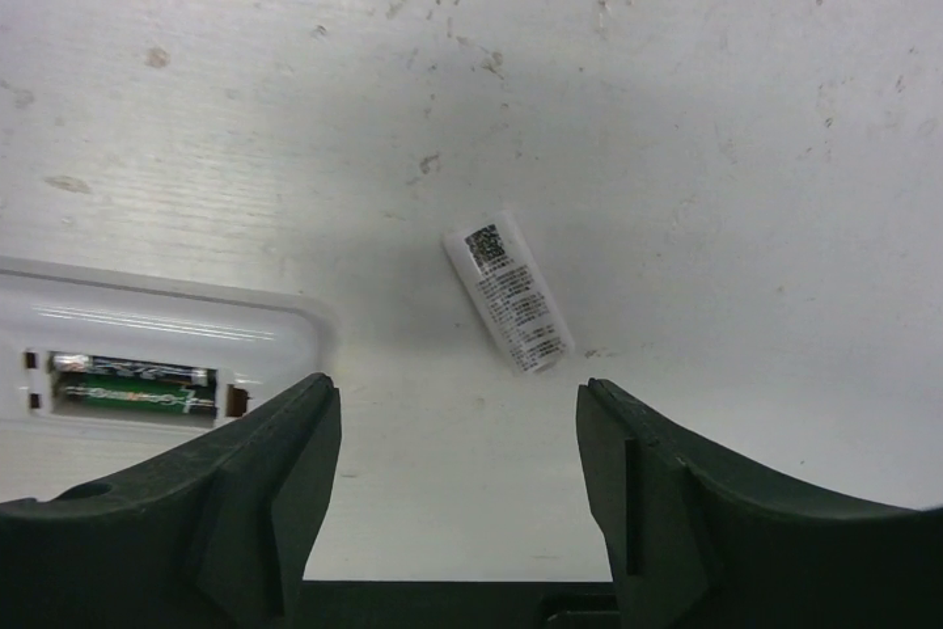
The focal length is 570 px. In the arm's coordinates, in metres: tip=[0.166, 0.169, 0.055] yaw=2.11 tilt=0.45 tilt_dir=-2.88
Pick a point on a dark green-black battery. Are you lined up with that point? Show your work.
Dark green-black battery: pixel (89, 389)
Where the gripper would land: (440, 308)
Offset right in the picture ≈ -0.106 m
Offset up in the picture ≈ -0.011 m
Picture right, in the arm's axes = (cos(yaw), sin(yaw)) = (cos(2.11), sin(2.11)) = (-0.513, 0.858)
Picture up, in the arm's axes = (-sin(yaw), cos(yaw)) = (-0.858, -0.513)
Move = offset right * picture right + offset up * picture up = -0.106 * (-0.513, 0.858) + (-0.011) * (-0.858, -0.513) = (0.064, -0.085) m
Goal = tip + move = (0.166, 0.169) + (0.064, -0.085) = (0.230, 0.084) m
Length of the move = sqrt(0.064^2 + (-0.085)^2) = 0.106 m
Lined up (within 0.02 m)? 0.106 >= 0.02, so no
